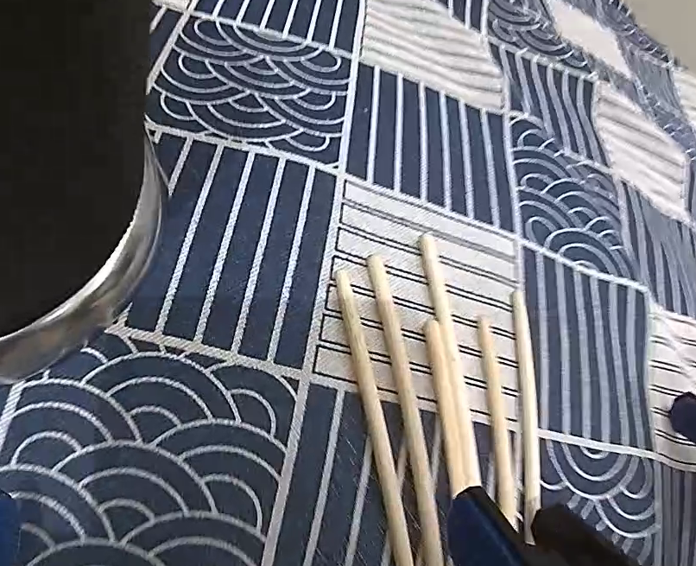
How far is the surface at (55, 402) from where the picture was taken in inches? Roughly is fine. Answer: 5 inches
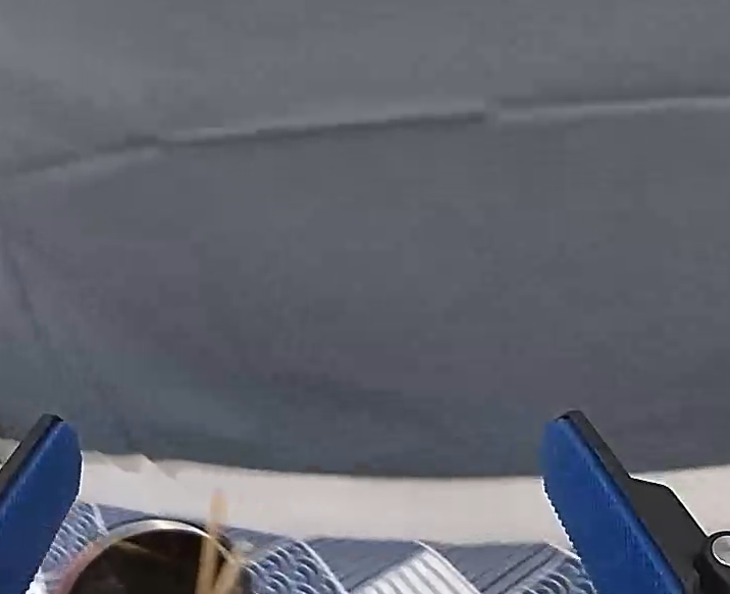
How far is the surface at (287, 127) from where the picture was taken in inches? Roughly is fine. Answer: 15 inches
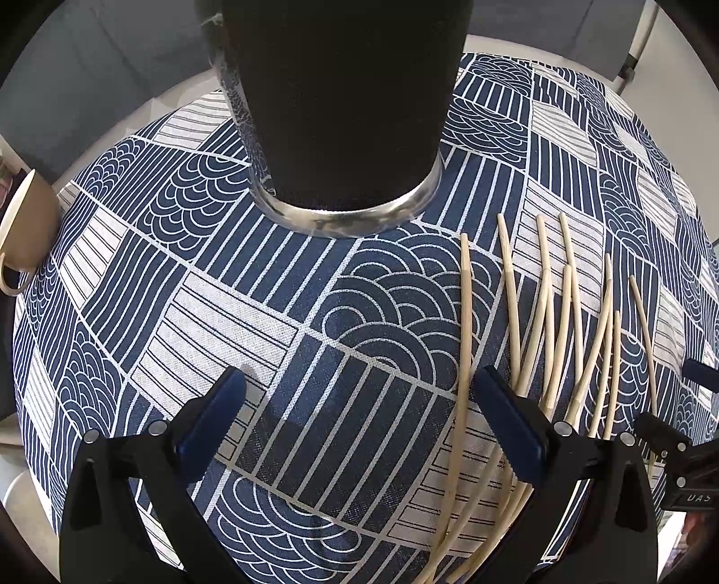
How far is the surface at (526, 491) from where the picture was taken in inches? Roughly is fine. Answer: 4 inches
